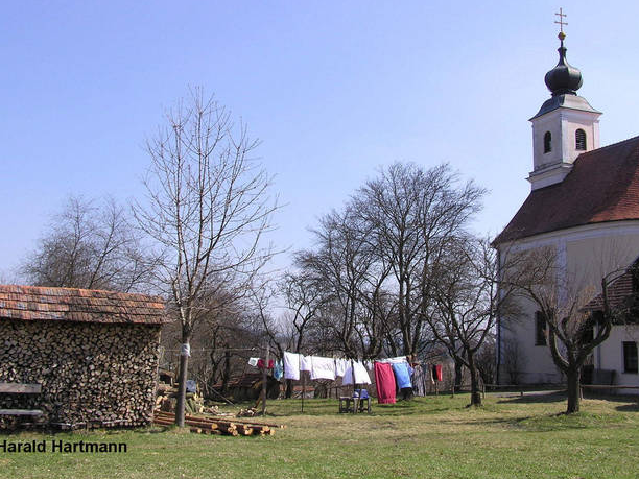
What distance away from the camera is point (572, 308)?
20.8m

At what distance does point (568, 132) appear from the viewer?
42649 millimetres

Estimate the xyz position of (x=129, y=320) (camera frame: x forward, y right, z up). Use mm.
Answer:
(15412, -4345, -1868)

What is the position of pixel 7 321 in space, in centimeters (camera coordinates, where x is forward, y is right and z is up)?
(1458, -677, -179)

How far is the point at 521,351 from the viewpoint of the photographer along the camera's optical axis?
132 feet

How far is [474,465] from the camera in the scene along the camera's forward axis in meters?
10.5

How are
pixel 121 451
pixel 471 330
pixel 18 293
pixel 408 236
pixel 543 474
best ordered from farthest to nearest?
pixel 408 236 → pixel 471 330 → pixel 18 293 → pixel 121 451 → pixel 543 474

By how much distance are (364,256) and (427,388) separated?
8479 millimetres

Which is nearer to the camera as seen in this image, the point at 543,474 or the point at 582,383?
the point at 543,474

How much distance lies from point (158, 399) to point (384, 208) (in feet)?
57.0

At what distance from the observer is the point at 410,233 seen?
108 feet

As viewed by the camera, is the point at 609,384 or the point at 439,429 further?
the point at 609,384

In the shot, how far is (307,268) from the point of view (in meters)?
35.7

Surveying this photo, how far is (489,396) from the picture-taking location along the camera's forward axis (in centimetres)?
2968

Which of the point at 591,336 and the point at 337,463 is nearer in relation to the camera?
the point at 337,463

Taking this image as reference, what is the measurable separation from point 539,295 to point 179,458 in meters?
14.2

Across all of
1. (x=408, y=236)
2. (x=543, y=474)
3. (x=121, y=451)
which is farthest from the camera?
(x=408, y=236)

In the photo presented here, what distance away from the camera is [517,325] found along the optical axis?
4057cm

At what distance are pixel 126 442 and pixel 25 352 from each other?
331 centimetres

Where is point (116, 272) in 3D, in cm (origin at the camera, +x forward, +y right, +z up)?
(3550, -1074, -177)

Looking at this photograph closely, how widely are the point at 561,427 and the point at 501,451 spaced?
5.86 meters

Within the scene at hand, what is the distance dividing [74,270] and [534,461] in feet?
98.9

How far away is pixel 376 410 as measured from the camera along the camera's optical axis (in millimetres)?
23661
